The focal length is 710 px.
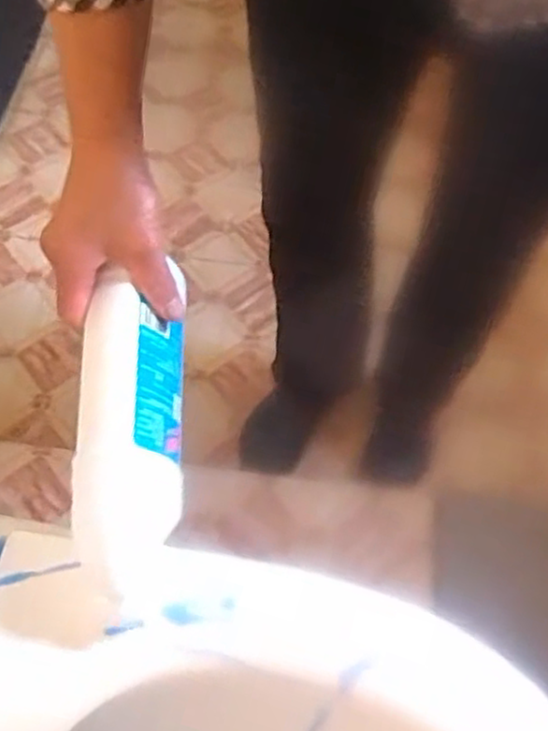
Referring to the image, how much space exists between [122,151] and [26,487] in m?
0.709

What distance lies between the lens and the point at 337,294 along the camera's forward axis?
75.5cm

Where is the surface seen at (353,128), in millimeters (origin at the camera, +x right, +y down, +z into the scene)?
(78, -229, 692)

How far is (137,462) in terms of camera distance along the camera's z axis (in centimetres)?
44.4

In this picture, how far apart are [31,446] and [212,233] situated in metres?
0.534

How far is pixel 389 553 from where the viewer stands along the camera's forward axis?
0.865 m

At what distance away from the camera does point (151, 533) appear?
1.463 feet

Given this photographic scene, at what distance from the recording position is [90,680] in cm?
44.6

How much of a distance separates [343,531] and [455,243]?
0.374 meters

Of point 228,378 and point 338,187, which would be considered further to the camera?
point 228,378

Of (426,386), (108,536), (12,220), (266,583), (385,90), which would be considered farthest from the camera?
(12,220)

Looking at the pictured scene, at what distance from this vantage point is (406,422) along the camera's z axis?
88.6cm

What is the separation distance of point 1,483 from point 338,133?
2.213 ft

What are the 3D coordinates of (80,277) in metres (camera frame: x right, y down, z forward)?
(-0.124, -0.056, 0.462)

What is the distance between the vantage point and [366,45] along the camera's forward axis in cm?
66.1

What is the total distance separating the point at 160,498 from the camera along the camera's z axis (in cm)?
45.8

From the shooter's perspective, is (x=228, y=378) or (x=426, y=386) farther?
(x=228, y=378)

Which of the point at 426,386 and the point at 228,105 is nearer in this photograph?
the point at 426,386

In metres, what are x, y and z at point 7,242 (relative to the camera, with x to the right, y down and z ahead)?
(-0.455, -0.209, 1.231)

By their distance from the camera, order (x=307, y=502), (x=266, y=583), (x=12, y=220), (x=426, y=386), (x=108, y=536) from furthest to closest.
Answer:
1. (x=12, y=220)
2. (x=307, y=502)
3. (x=426, y=386)
4. (x=266, y=583)
5. (x=108, y=536)

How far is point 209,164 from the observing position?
134.4cm

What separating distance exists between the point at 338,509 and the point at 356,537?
4.4cm

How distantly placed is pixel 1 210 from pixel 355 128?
0.831m
